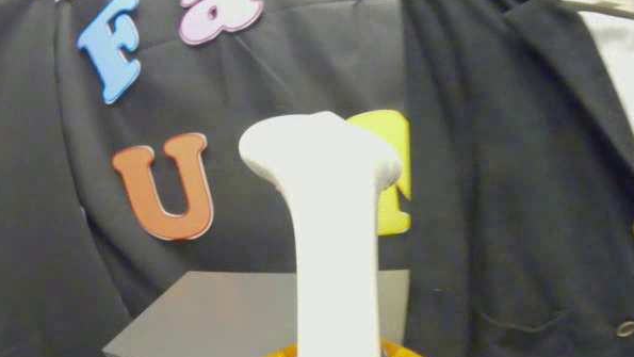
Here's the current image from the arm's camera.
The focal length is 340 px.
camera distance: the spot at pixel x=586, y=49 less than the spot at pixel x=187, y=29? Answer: yes
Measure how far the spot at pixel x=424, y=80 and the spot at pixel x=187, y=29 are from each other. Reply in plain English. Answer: That's roughly 0.655 metres.
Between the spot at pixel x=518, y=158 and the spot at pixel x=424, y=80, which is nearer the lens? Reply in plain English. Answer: the spot at pixel x=518, y=158
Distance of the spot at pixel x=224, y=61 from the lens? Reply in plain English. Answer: Around 0.703 metres.
